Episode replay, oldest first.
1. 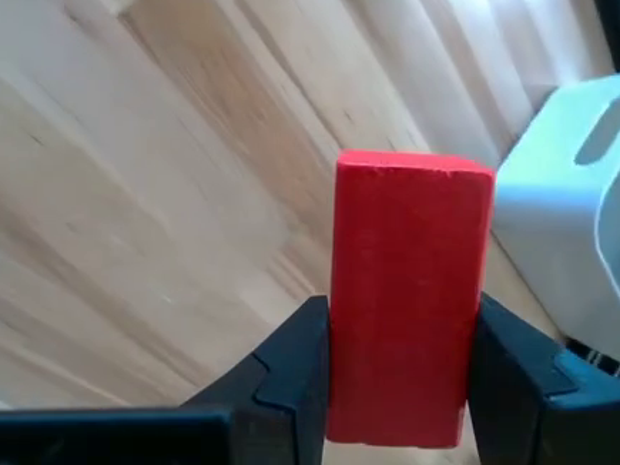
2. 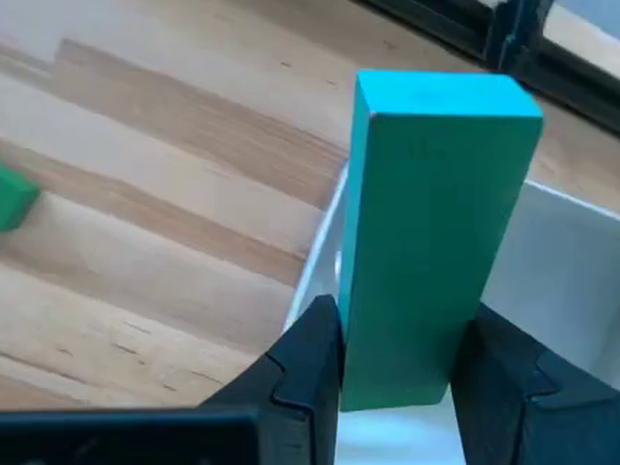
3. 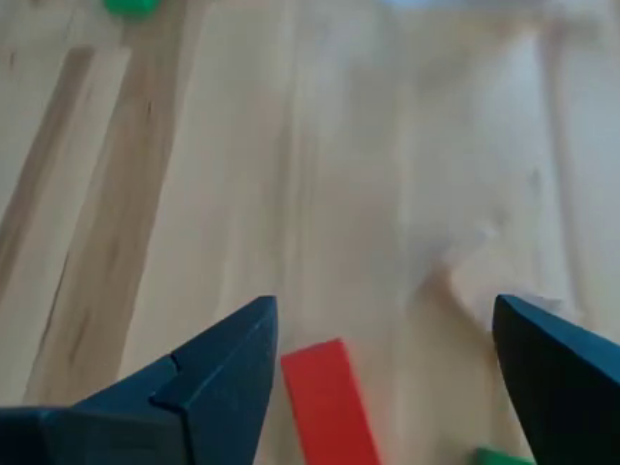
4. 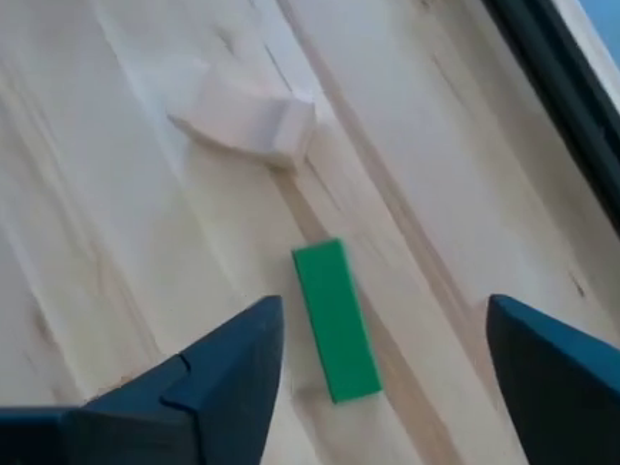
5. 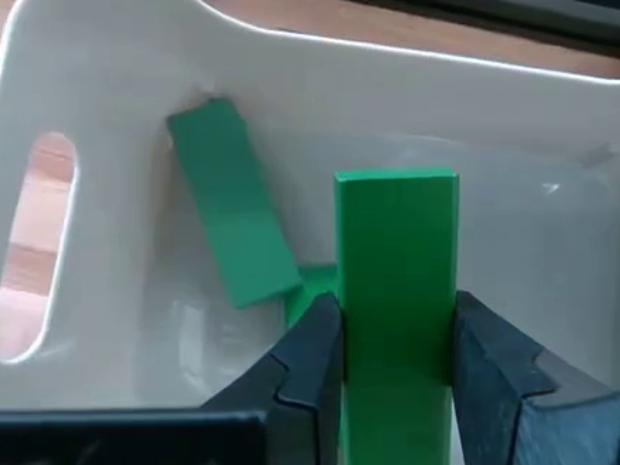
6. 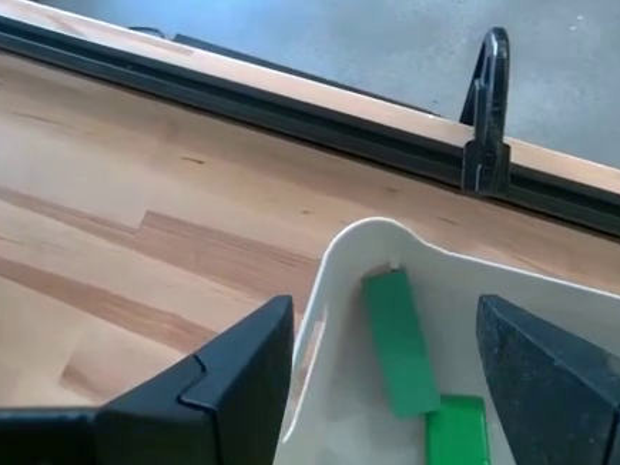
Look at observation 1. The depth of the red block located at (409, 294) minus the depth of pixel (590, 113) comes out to -17.6 centimetres.
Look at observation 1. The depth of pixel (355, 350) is 9.1 centimetres.
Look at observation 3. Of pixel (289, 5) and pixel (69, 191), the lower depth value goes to pixel (69, 191).
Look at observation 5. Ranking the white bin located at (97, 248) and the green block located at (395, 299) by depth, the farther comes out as the white bin.
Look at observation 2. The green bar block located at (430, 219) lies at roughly 7.2 centimetres from the camera.
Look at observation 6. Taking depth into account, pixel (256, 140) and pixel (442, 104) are 107.5 centimetres apart.
